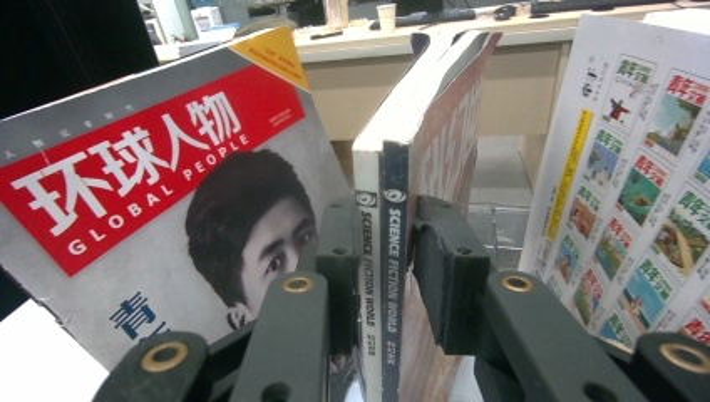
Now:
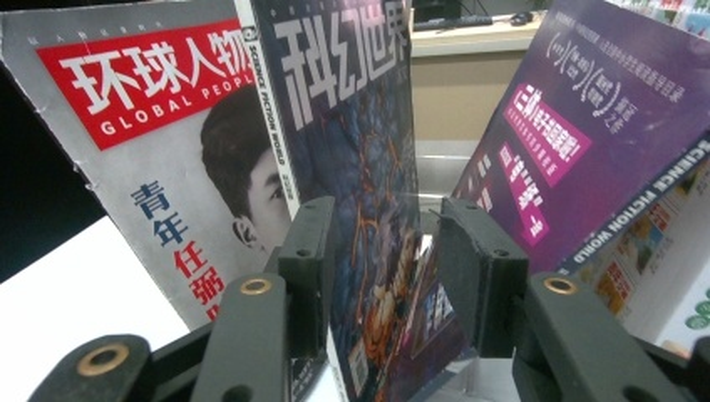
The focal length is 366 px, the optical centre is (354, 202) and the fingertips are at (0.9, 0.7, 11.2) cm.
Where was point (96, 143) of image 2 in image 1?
[63, 269]
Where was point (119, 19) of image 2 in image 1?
[83, 112]
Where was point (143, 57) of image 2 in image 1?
[113, 151]
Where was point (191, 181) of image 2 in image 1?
[178, 281]
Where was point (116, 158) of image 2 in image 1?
[89, 280]
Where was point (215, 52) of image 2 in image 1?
[195, 124]
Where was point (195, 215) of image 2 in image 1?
[184, 318]
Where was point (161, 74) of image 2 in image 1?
[136, 166]
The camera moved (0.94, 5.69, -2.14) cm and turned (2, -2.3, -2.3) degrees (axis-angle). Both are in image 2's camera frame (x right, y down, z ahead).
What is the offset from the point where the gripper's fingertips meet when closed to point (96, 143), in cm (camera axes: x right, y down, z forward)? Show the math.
Match in image 1: (63, 269)
Lens distortion: small
With the camera's turn undone = (63, 269) rotated by (-2, 2.3, 2.3) degrees = (82, 269)
Disparity in y = 269 − 143 = 126 px
Pixels from centre = 269 − 202 = 67 px
Depth = (focal length × move down − pixels from centre × move ahead) ÷ disparity = (366 × 5.69 − 67 × (-2.14)) ÷ 126 = (2082.54 − (-143.38)) ÷ 126 = 2225.92 ÷ 126 = 17.7 cm
Right of the camera ≈ -12.7 cm
Down from the camera ≈ -2.9 cm
From the fingertips = (right, down, depth) − fingertips = (-12.7, -2.9, 17.7) − (0.9, 0.7, 11.2) = (-13.6, -3.6, 6.5) cm
Between the fingers? no
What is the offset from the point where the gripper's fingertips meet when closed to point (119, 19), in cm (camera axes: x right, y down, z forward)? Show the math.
Match in image 1: (83, 112)
Lens distortion: small
With the camera's turn undone = (83, 112) rotated by (-2, 2.3, 2.3) degrees = (111, 118)
Disparity in y = 118 − 19 = 99 px
Pixels from centre = 118 − 202 = -84 px
Depth = (focal length × move down − pixels from centre × move ahead) ÷ disparity = (366 × 5.69 − (-84) × (-2.14)) ÷ 99 = (2082.54 − 179.76) ÷ 99 = 1902.78 ÷ 99 = 19.2 cm
Right of the camera ≈ -12.5 cm
Down from the camera ≈ -9.7 cm
From the fingertips = (right, down, depth) − fingertips = (-12.5, -9.7, 19.2) − (0.9, 0.7, 11.2) = (-13.4, -10.4, 8.0) cm
Between the fingers? no
